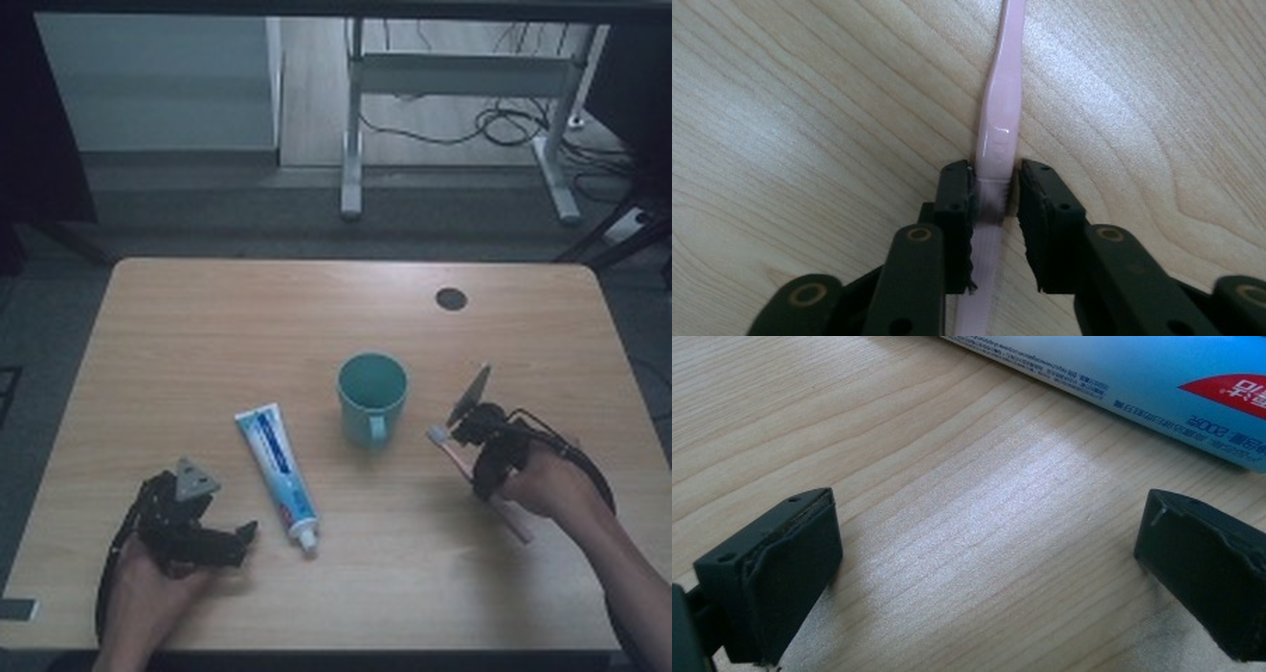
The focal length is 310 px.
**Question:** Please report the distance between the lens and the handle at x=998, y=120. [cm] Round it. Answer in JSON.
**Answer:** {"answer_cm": 9}

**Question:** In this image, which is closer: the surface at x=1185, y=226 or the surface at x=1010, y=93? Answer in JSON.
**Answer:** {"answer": "surface at x=1010, y=93"}

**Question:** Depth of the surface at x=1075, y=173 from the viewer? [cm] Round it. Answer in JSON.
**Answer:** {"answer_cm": 11}

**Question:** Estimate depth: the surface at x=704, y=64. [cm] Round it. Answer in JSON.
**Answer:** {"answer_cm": 10}

